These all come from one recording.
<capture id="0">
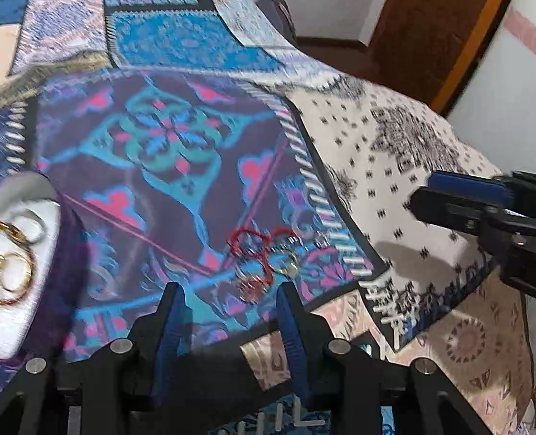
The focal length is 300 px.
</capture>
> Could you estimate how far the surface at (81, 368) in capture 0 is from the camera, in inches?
2.5
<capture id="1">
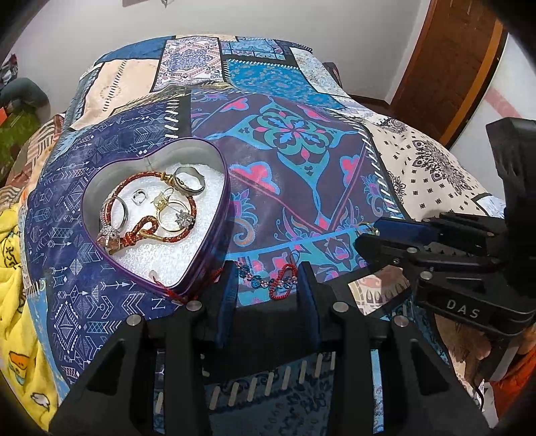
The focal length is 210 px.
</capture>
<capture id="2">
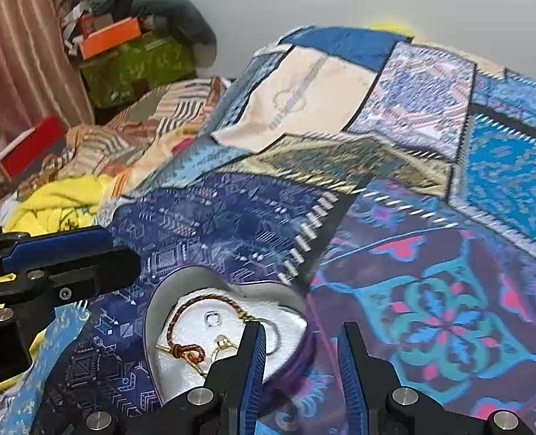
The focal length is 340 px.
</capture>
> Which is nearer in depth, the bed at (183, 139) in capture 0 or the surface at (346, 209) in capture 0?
bed at (183, 139) in capture 0
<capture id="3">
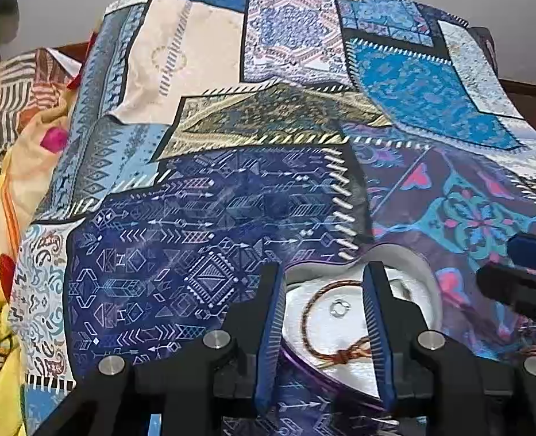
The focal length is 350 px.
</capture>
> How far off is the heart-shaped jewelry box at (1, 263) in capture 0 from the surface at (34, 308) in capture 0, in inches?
1.6
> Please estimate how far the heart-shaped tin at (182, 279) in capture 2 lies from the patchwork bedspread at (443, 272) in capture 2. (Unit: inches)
6.8
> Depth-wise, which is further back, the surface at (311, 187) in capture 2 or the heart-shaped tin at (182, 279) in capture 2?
surface at (311, 187) in capture 2
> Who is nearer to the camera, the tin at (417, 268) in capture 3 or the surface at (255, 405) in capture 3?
surface at (255, 405) in capture 3
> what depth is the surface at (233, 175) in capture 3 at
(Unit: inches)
10.0
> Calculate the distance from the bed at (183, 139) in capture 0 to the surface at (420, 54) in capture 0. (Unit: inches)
75.7
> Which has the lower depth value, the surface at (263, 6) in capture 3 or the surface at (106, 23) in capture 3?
surface at (106, 23) in capture 3
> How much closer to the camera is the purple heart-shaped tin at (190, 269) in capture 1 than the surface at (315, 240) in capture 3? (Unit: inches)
6.0
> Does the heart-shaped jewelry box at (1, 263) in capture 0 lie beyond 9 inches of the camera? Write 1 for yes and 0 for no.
0
